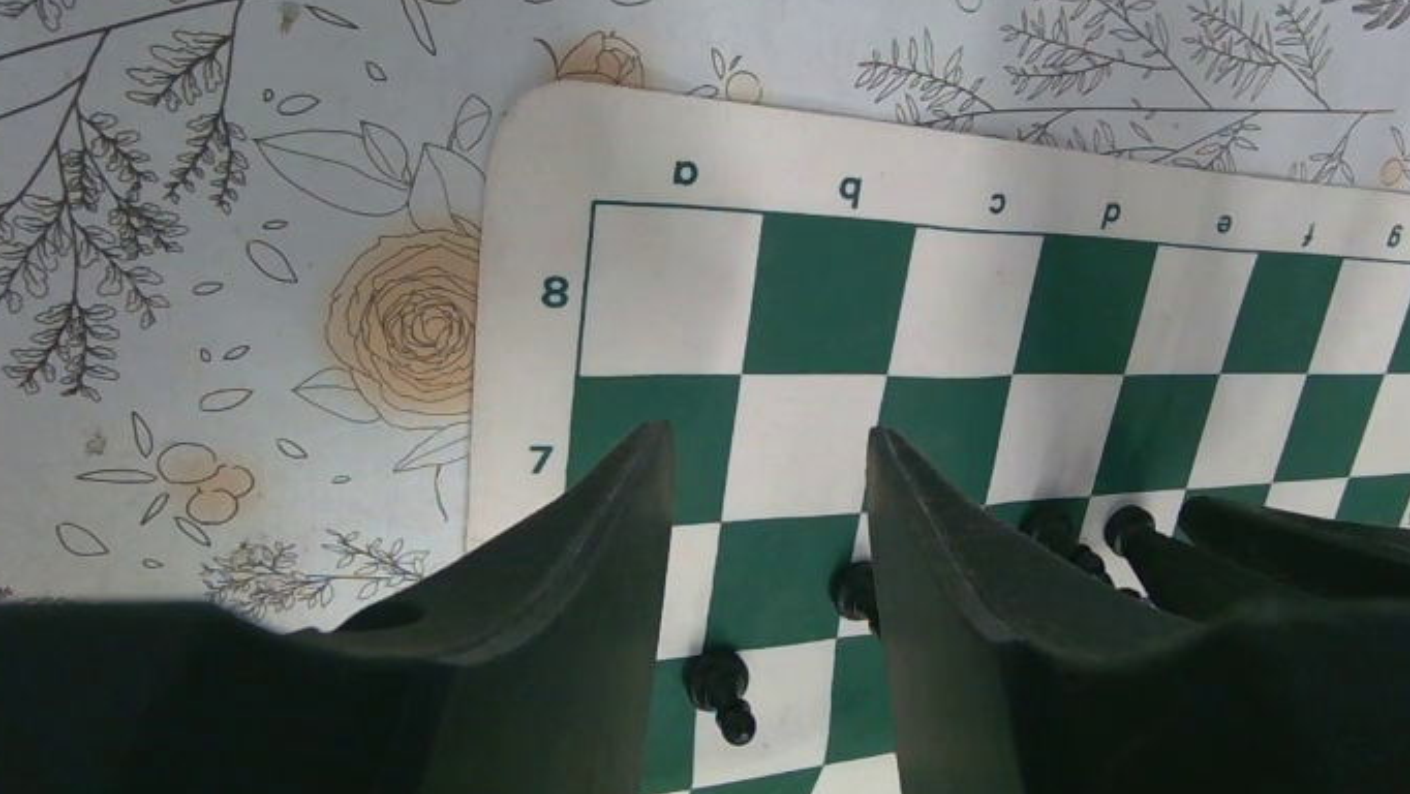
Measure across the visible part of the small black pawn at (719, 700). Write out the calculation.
Physical size ≈ 2.2 cm
Edges: (712, 649), (726, 741)
Apparent size = √((726 - 712)² + (741 - 649)²) = 93 px
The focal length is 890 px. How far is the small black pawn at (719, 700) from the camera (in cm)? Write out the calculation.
Depth = focal length × physical size / apparent size = 890 × 2.2 / 93 = 21.1 cm
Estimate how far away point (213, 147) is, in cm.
15.0
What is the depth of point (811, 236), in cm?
19.5
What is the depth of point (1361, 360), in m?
0.279
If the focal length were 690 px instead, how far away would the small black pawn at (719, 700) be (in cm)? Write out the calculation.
Depth = focal length × physical size / apparent size = 690 × 2.2 / 93 = 16.3 cm
